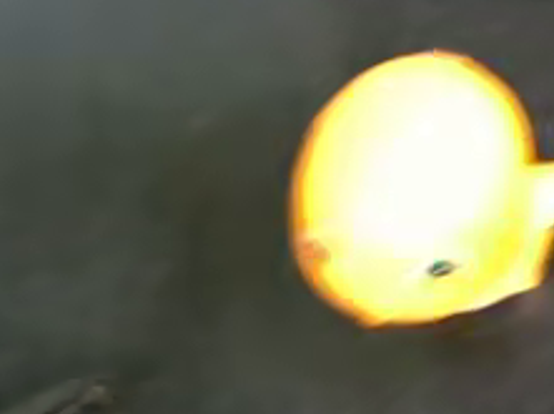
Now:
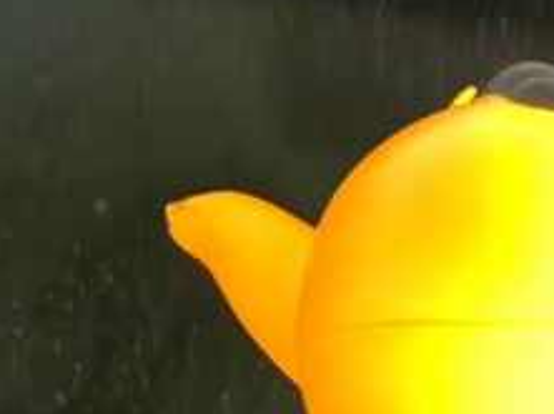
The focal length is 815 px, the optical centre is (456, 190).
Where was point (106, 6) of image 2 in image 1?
out of view
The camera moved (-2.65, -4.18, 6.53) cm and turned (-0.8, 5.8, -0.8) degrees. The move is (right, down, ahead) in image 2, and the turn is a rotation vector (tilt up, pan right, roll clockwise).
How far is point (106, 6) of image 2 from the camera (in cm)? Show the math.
Same point in image 1: out of view, so can't triangulate
Estimated depth ≈ 31.4 cm
